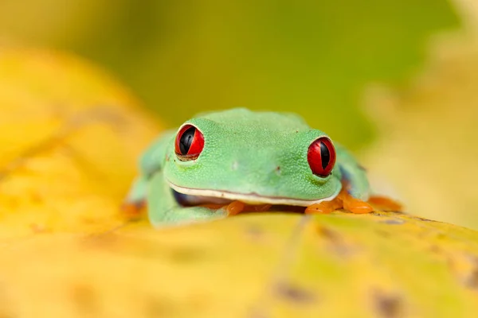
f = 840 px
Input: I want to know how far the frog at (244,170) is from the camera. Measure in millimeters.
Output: Around 93 mm.
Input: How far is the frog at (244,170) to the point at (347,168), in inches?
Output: About 0.8 in apart.
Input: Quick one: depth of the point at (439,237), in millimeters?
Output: Roughly 79 mm.
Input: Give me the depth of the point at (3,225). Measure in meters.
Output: Maybe 0.095 m.
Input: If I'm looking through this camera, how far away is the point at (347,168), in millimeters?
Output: Maybe 109 mm.
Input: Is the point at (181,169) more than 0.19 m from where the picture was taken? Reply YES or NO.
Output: NO
